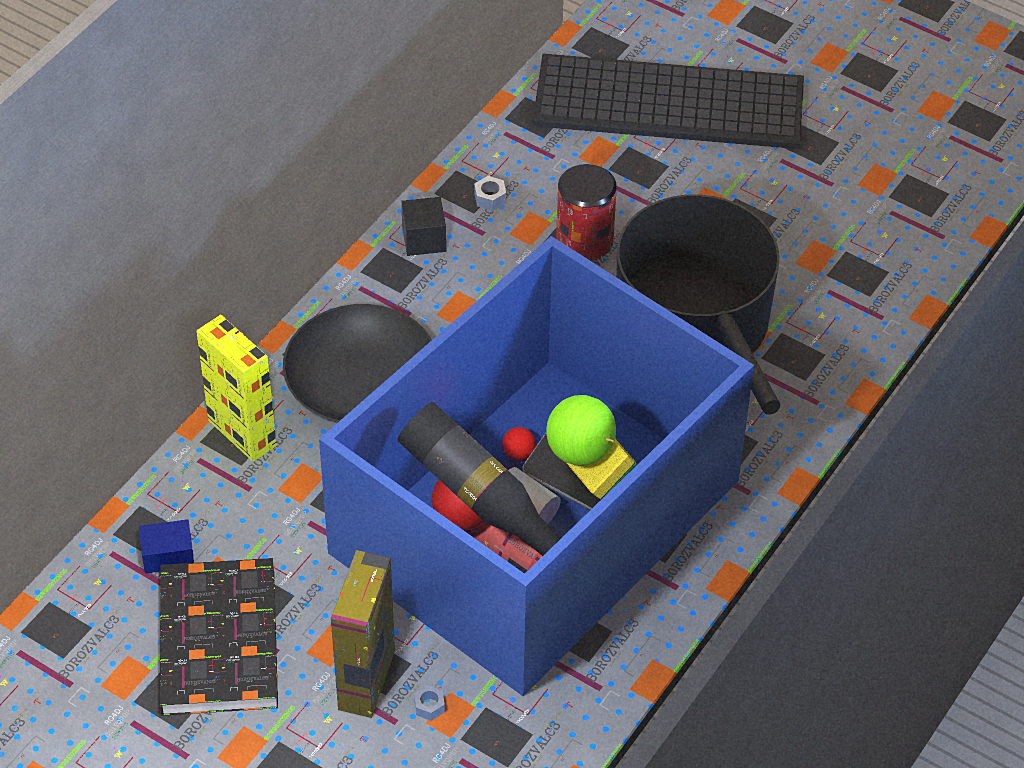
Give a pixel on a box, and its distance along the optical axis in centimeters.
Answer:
[363, 633], 275.7 centimeters

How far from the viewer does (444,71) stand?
3.888 metres

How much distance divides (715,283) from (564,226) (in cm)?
20.6

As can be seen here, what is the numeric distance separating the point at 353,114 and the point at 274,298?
29.1 centimetres

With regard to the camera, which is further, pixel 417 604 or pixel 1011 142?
pixel 1011 142

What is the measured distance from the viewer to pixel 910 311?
3.272 m

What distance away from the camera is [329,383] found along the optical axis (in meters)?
3.184

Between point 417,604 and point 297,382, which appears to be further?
point 297,382

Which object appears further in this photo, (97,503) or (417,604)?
(97,503)

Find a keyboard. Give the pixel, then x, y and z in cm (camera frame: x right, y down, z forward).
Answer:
(669, 101), at (21.2, -38.0, 348.1)

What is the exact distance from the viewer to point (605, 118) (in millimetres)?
3456

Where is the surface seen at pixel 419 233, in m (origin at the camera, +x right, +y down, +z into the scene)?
(-0.118, -0.192, 3.291)

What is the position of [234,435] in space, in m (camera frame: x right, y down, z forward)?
(-0.334, 0.062, 3.110)

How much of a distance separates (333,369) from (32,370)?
1.264ft

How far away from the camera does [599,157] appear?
3434mm

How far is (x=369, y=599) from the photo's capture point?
276.6 cm

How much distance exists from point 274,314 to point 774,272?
882 mm

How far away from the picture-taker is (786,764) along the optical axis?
3.065m

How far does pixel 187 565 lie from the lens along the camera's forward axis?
299.0cm
